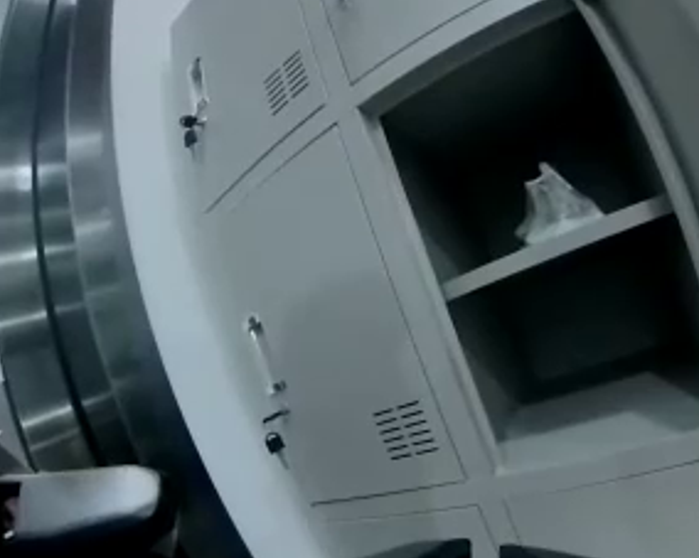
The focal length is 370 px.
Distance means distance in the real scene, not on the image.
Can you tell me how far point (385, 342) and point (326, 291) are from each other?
9.7cm

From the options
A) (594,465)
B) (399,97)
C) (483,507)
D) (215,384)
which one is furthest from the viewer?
(215,384)

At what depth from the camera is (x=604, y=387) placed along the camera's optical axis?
44.0 centimetres

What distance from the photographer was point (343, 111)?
1.424 feet

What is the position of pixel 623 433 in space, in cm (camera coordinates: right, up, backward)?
(26.2, -14.7, -27.2)

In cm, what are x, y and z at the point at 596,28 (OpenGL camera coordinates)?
(19.0, 23.6, -26.0)

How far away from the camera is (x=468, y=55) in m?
0.357

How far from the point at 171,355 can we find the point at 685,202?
2.040 feet

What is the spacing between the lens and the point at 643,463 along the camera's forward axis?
22.7 cm

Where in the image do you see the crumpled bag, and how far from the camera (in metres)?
(555, 197), 0.362 metres

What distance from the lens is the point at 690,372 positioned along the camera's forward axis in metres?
0.323

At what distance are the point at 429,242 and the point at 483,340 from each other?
0.158 m

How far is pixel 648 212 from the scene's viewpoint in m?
0.274

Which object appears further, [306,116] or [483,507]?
[306,116]

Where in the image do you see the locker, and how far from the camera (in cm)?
(449, 148), 60.6 cm

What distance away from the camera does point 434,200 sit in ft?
1.870

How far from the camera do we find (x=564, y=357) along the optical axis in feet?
2.003

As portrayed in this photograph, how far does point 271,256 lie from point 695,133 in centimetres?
47.0

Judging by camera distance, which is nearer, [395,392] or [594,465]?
[594,465]
